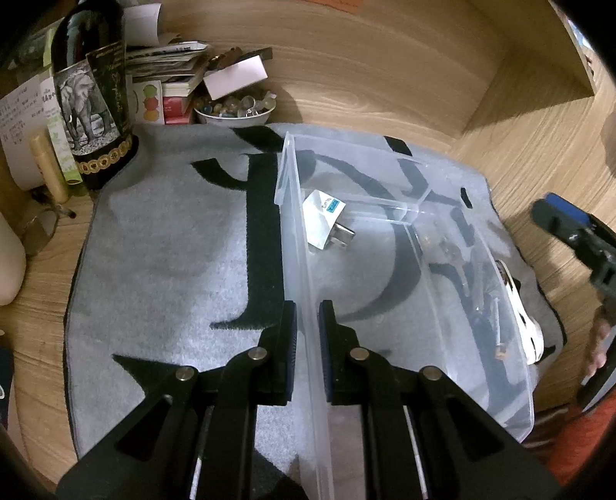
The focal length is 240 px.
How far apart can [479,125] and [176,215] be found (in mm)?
555

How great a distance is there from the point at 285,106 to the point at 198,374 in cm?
37.6

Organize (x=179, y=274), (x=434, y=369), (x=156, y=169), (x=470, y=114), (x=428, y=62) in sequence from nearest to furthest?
(x=434, y=369) < (x=179, y=274) < (x=156, y=169) < (x=428, y=62) < (x=470, y=114)

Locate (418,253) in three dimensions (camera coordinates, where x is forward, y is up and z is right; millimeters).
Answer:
(236, -4, 119)

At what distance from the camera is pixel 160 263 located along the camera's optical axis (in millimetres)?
160

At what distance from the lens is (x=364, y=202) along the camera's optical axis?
0.768 ft

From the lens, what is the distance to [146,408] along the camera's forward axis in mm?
45

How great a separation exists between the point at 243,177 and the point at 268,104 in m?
0.12

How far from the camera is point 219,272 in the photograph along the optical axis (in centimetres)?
17.1

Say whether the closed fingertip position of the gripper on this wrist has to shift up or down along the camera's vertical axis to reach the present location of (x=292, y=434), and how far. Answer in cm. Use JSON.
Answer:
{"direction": "down", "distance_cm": 8.5}

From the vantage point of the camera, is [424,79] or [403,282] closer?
[403,282]

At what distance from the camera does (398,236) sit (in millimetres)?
241

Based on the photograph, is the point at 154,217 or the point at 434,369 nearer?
the point at 434,369

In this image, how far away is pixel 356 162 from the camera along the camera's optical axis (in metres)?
0.20

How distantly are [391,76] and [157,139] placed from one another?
36.3 centimetres

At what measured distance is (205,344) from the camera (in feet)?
0.46

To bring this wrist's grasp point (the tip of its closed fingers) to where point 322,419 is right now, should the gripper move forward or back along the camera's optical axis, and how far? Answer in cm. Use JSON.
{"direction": "back", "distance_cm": 5.0}

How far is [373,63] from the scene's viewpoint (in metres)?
0.28

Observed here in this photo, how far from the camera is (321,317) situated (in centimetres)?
10.1

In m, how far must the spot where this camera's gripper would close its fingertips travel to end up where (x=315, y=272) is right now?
0.06

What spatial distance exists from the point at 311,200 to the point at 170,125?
0.19m

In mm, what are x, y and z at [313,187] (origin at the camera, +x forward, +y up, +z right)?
(217, 58, 6)

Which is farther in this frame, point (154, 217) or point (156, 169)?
point (156, 169)

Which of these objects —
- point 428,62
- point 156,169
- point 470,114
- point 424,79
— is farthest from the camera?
point 470,114

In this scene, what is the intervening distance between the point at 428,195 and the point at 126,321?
0.976ft

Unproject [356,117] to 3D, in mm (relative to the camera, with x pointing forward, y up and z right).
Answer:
(365, 232, 87)

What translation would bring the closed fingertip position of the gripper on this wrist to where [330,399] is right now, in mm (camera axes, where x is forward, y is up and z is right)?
(-66, -13, 7)
